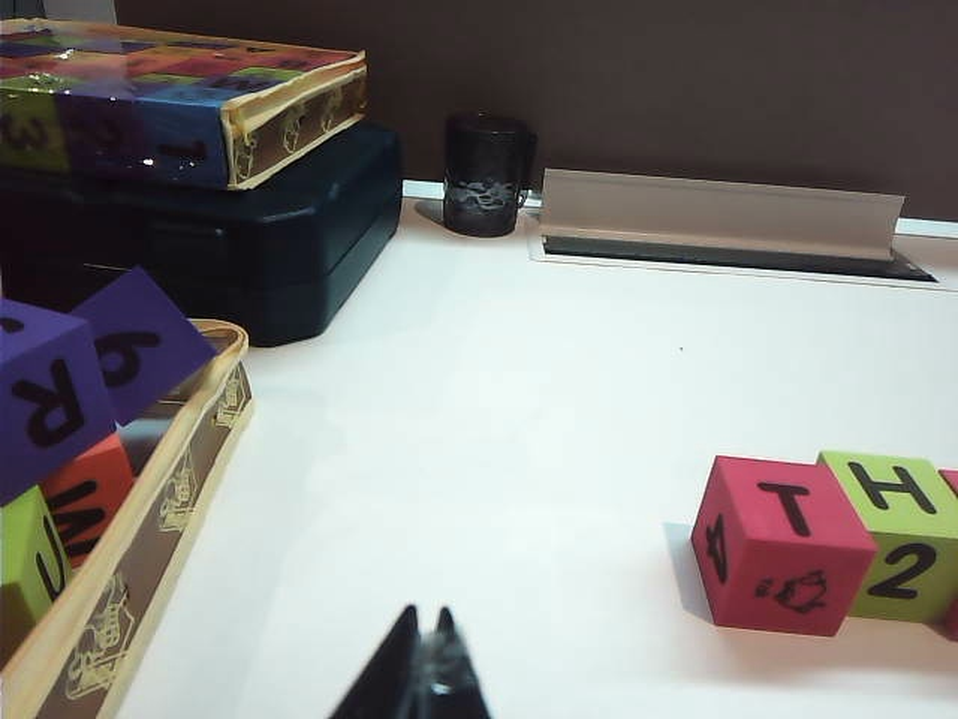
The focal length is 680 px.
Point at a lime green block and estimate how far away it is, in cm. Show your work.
Position in the image: (906, 505)
Endpoints: (888, 457), (888, 617)
Span in pixels = 617 − 457 = 160 px
Physical span ≈ 6.9 cm
Distance from the camera = focal length × physical span ÷ span in pixels = 680 × 6.9 ÷ 160 = 29.3 cm
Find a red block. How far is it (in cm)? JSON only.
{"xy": [87, 490], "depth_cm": 27.1}
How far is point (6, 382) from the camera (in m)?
0.232
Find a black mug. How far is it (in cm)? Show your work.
Position in the image: (490, 149)
Endpoints: (485, 235), (492, 115)
Span in pixels = √((492 − 485)² + (235 − 115)²) = 120 px
Physical span ≈ 11.1 cm
Distance from the camera = focal length × physical span ÷ span in pixels = 680 × 11.1 ÷ 120 = 62.9 cm
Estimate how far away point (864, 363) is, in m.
0.494
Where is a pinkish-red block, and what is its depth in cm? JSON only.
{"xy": [783, 545], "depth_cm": 25.9}
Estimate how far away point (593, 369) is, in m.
0.457
